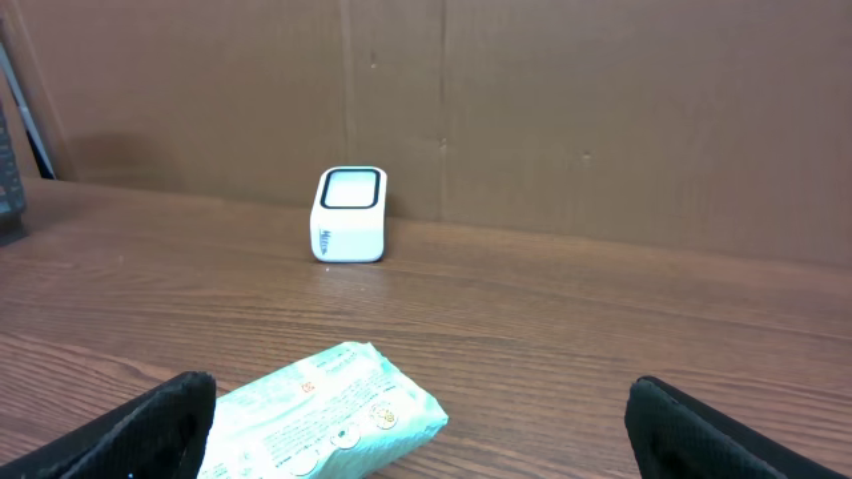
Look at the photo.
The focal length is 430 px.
[request] If they were exactly equal in size, which would fill less of the frame: the packet at (333, 417) or the small white box-shaped plastic scanner at (348, 213)?
[reply] the small white box-shaped plastic scanner
[request] During a right-to-left gripper sweep in the camera's view, is the small white box-shaped plastic scanner at (348, 213) reached before or after the gripper's present spot?
[reply] after
